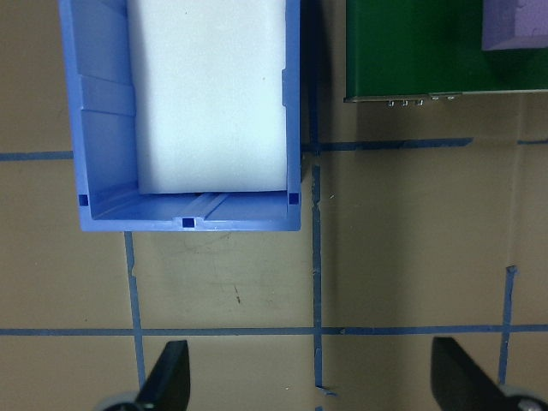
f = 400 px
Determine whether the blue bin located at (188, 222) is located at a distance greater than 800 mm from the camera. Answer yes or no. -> No
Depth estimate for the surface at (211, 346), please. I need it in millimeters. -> About 531 mm.
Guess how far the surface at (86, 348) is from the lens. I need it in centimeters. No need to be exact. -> The camera is 54 cm from the surface at (86, 348).
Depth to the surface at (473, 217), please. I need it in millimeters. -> Somewhere near 476 mm.
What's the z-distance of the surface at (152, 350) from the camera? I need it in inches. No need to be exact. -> Somewhere near 21 in.
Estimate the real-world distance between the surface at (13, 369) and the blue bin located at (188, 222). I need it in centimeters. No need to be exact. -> Roughly 41 cm in a straight line.
